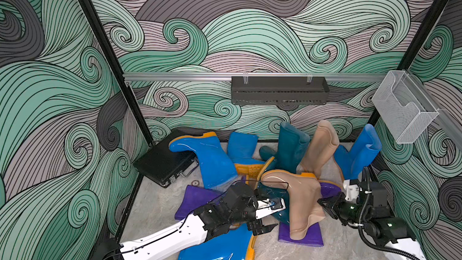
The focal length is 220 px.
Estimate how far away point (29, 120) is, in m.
0.576
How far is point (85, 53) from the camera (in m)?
0.782
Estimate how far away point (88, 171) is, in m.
0.800
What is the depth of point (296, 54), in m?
0.916
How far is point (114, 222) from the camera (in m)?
0.942
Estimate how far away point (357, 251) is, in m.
0.857
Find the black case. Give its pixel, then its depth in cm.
(164, 165), 108.1 cm
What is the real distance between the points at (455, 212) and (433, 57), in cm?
55.2
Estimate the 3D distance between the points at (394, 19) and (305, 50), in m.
0.321
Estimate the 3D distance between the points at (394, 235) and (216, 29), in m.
0.875
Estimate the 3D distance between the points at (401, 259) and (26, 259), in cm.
90.4
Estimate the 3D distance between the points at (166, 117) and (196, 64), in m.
0.351
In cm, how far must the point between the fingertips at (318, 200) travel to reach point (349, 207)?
13.3
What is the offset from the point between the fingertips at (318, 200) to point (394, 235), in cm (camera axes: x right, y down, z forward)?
8.9, 3.1, -26.5
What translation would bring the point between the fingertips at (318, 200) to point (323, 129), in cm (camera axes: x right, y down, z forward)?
7.1, -26.6, 14.7
